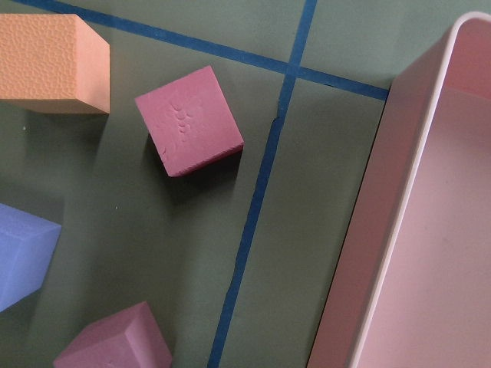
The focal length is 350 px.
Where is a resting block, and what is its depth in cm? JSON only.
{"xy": [186, 114], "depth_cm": 24.4}
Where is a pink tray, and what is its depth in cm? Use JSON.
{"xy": [408, 306], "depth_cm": 31.0}
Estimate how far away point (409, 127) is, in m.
0.23
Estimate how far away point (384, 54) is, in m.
0.30
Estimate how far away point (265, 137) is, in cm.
30.0
